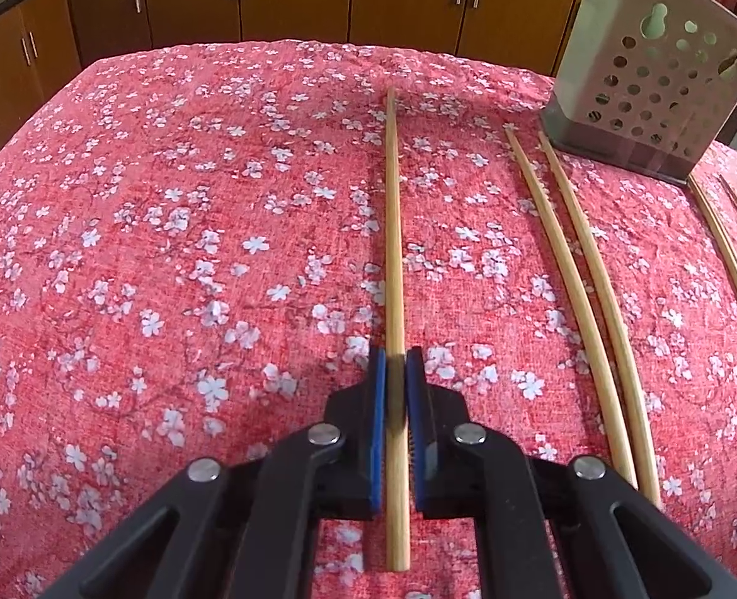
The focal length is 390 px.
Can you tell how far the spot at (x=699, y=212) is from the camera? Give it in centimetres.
Estimated at 19.8 cm.
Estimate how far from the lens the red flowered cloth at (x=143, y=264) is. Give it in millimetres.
145 mm or so.
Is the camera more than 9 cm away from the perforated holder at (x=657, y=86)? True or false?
true
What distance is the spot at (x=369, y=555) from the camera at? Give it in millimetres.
It's 94 mm away.
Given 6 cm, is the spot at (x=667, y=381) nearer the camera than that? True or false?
false
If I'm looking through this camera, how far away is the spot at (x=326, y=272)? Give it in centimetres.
It's 14.9 cm away.
